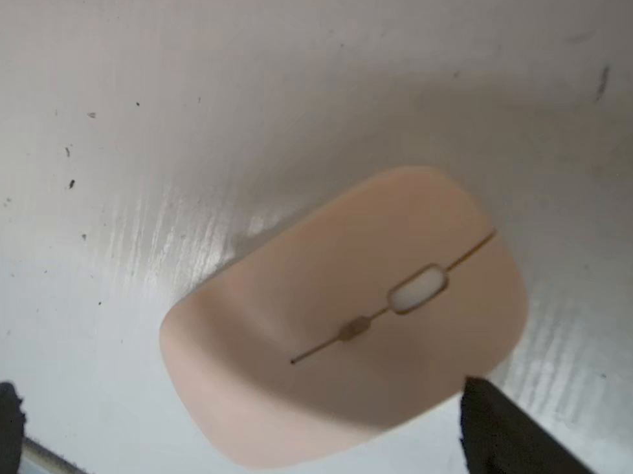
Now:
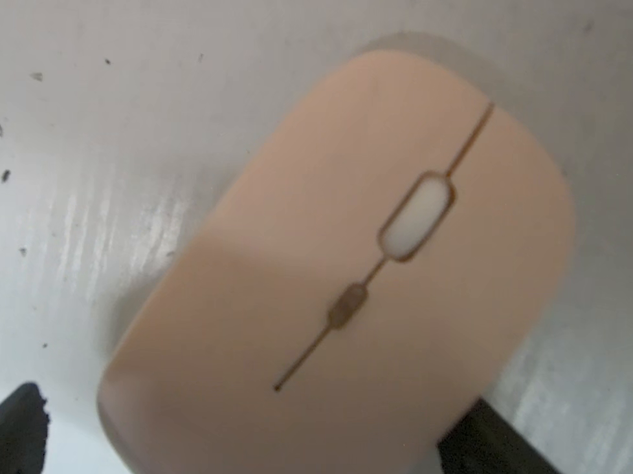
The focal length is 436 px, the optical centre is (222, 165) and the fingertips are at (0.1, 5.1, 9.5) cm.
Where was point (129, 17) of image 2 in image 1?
[152, 73]
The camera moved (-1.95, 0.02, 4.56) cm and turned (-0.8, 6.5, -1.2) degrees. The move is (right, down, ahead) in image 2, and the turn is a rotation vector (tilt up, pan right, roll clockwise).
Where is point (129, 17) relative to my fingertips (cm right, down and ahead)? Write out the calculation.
Same point in image 1: (152, 73)
Lens distortion: small
Without the rotation = (152, 73) rotated by (0.8, -6.5, 1.2) degrees = (102, 62)
Shift in y = 62 - 17 = 45 px
Pixels from centre = 62 - 165 = -103 px
Depth = (focal length × move down - pixels from centre × move ahead) / shift = (436 × 0.02 - (-103) × 4.56) / 45 = (8.72 - (-469.68)) / 45 = 478.4 / 45 = 10.6 cm
Right of the camera ≈ -2.3 cm
Down from the camera ≈ -3.4 cm
From the fingertips = (right, down, depth) - fingertips = (-2.3, -3.4, 10.6) - (0.1, 5.1, 9.5) = (-2.4, -8.5, 1.1) cm
Would closing now pinch that exact spot? no
